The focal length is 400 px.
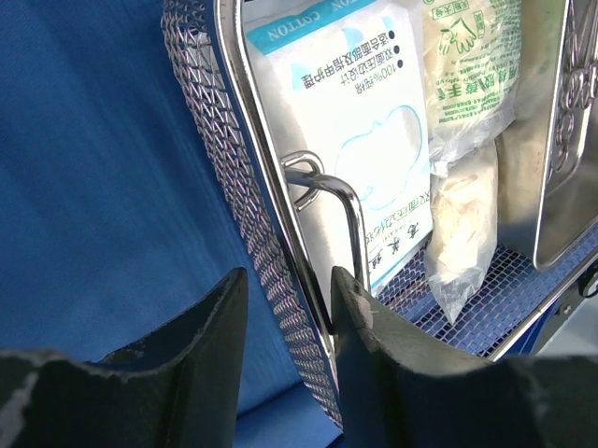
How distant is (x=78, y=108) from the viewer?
13.3 cm

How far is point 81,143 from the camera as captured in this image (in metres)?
0.137

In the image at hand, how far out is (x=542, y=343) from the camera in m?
0.509

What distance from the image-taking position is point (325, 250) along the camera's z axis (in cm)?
15.4

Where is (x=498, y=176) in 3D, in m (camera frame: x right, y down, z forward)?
(0.131, -0.031, 0.267)

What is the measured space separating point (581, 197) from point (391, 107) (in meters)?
0.268

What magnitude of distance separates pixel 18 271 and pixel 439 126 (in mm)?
185

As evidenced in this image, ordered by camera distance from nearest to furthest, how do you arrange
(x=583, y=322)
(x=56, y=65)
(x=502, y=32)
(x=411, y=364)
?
(x=411, y=364)
(x=56, y=65)
(x=502, y=32)
(x=583, y=322)

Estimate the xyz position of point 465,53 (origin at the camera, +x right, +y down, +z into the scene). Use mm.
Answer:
(75, -77, 182)

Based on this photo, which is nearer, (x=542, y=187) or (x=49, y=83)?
(x=49, y=83)

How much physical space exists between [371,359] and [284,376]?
0.183 m

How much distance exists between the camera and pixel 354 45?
142mm

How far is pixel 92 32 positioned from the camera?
12.8cm

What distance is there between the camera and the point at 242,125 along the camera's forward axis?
0.320ft

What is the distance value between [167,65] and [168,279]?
8.7 cm

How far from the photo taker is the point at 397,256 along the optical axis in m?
0.197

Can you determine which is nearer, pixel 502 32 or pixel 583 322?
pixel 502 32

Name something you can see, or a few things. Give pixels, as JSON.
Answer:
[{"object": "handle", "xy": [350, 220]}]
